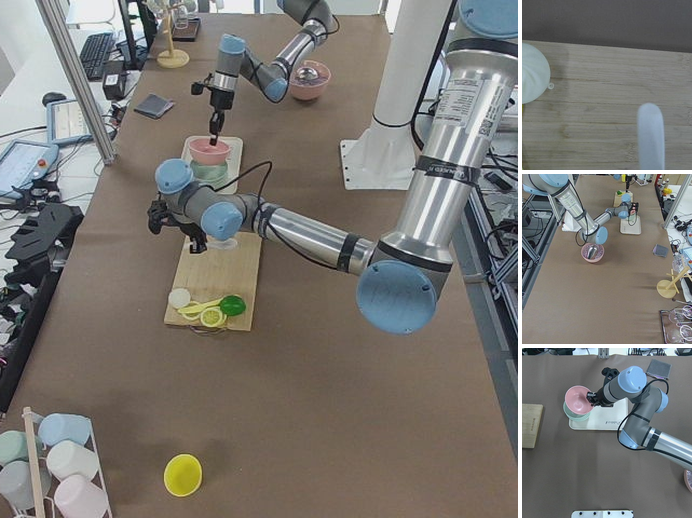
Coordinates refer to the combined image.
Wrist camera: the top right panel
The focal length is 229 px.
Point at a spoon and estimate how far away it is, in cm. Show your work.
Position in the image: (650, 137)
Opposite edges: (638, 143), (664, 142)
Size in the image = √((664 − 638)² + (143 − 142)²) = 26 px
Real size ≈ 1.7 cm
Distance from the camera = focal length × real size / size in the image = 229 × 1.7 / 26 = 15.0 cm
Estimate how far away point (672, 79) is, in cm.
26.9
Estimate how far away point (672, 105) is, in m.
0.27
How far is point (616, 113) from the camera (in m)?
0.26
